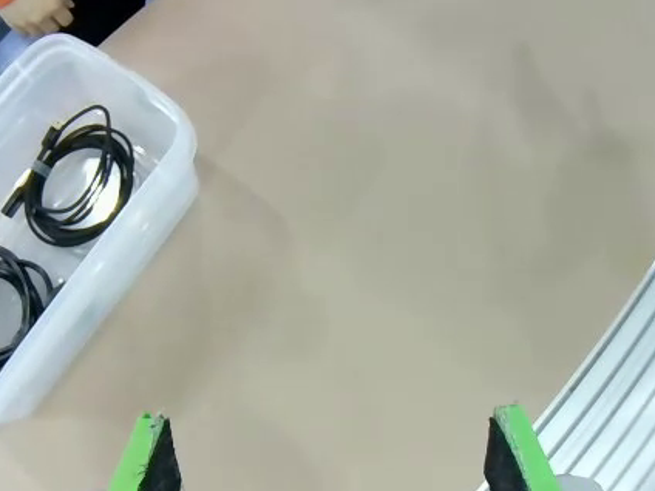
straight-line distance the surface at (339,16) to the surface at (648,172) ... 14.3 inches
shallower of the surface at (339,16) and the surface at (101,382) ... the surface at (101,382)
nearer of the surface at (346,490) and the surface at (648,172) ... the surface at (346,490)
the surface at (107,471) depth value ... 17.7 inches
